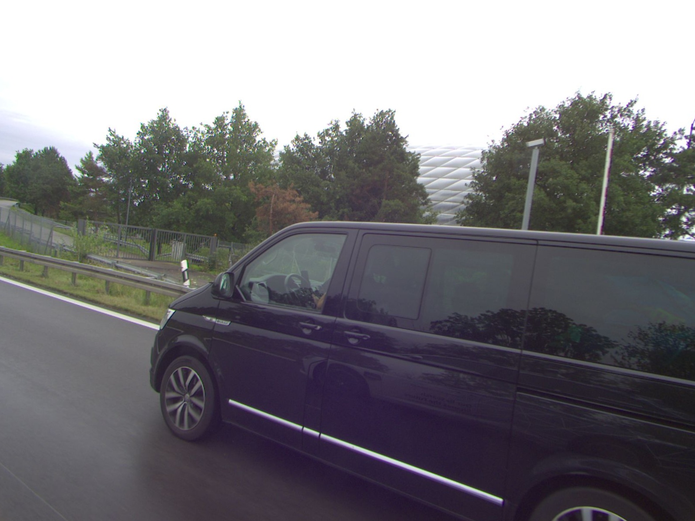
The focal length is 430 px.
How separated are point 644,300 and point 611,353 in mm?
339

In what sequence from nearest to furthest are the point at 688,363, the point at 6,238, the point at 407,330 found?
the point at 688,363
the point at 407,330
the point at 6,238

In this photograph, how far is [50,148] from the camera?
249ft

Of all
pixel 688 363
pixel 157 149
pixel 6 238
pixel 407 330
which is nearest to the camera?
pixel 688 363

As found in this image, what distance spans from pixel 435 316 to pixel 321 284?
1020mm

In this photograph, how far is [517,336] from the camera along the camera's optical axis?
231cm

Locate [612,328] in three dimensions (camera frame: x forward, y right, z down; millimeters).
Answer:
(1978, 1236, 306)

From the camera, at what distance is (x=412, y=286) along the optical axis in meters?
2.96

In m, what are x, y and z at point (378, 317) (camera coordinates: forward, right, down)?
(3.35, 0.24, 0.43)

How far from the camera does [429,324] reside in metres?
2.48

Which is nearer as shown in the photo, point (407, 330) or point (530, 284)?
point (530, 284)

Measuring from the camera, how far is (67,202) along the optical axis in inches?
2513

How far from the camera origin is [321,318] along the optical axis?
286cm

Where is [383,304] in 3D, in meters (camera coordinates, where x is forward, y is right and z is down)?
(4.07, 0.34, 0.41)

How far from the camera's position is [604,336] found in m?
2.09

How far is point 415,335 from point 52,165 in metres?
72.9

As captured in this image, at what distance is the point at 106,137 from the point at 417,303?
1974 inches

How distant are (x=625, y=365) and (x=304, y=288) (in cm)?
184

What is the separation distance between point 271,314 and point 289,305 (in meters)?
0.42

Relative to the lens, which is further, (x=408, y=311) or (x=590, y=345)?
(x=408, y=311)

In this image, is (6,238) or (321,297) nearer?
(321,297)

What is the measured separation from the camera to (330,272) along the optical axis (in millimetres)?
3021

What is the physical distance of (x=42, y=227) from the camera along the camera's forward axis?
2246 cm
